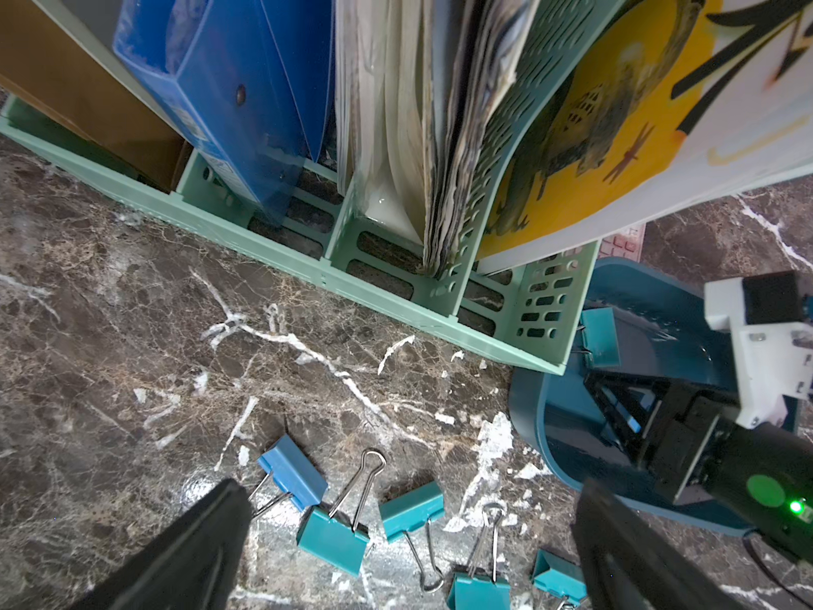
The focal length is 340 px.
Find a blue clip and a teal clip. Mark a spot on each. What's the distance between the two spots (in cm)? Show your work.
Blue clip: at (285, 464), depth ~ 24.5 cm
Teal clip: at (336, 543), depth ~ 25.7 cm
Difference across the image ~ 7.0 cm
Depth difference = 25.7 - 24.5 = 1.2 cm
Straight-line distance = sqrt(difference across the image**2 + depth difference**2) = sqrt(7.0**2 + 1.2**2) = 7.1 cm
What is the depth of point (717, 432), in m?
0.201
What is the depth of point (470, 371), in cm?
29.9
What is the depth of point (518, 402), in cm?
27.0
